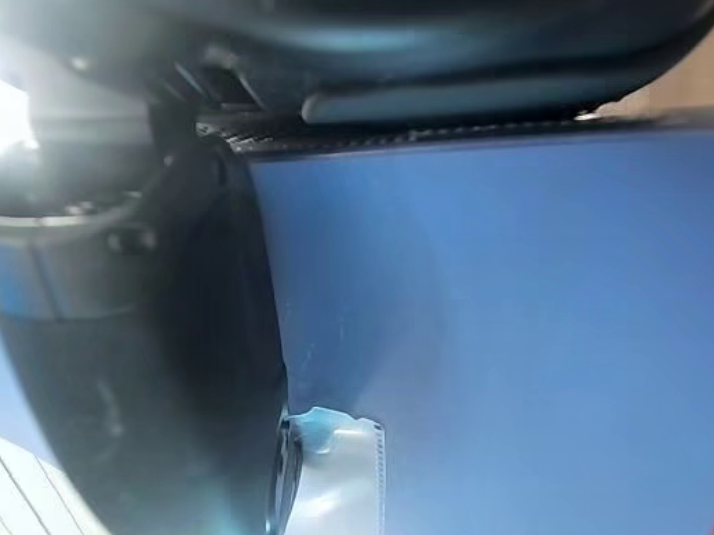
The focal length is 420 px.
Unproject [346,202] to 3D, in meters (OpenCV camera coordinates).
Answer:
(-0.002, -0.013, 0.082)

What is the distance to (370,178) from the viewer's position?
0.248ft

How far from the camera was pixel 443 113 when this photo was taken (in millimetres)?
62

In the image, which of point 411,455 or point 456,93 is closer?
point 456,93

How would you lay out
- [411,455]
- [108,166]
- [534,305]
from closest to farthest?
[108,166] < [534,305] < [411,455]

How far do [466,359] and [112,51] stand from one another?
0.250ft

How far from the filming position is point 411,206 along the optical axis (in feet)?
0.257

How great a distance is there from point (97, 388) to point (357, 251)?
0.156 feet

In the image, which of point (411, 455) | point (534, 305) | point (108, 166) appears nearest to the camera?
point (108, 166)

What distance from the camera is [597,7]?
0.048 meters

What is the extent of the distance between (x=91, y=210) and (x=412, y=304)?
0.186ft

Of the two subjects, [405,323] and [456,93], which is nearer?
[456,93]

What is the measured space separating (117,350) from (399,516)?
0.097 metres

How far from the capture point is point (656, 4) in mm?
49

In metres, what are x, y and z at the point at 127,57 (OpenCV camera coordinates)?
(-0.025, -0.023, 0.047)

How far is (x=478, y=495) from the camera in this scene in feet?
0.343

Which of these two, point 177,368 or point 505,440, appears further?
point 505,440

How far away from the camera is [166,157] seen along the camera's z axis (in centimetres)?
4.7

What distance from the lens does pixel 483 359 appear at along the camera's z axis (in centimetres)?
8.5

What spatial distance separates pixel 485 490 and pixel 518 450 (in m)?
0.017

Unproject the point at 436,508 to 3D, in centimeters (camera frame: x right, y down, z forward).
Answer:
(2.1, 6.5, 11.0)

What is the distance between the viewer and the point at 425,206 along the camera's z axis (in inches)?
3.05
